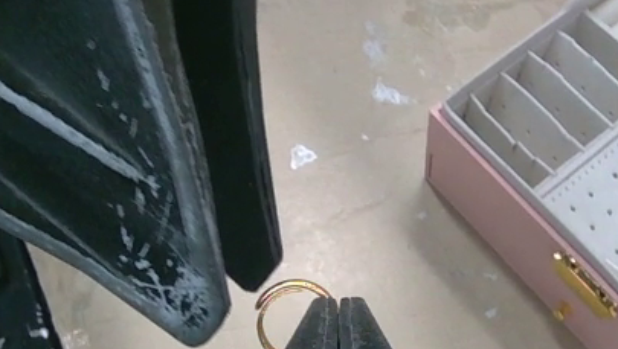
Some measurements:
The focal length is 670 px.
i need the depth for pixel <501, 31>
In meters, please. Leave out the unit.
0.447
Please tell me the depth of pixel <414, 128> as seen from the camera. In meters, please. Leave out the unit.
0.423
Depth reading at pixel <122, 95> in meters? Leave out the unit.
0.127
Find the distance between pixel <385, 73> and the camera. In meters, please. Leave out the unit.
0.443
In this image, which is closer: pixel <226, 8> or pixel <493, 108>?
pixel <226, 8>
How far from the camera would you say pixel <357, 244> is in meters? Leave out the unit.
0.394
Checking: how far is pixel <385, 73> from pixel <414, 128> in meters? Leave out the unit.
0.045
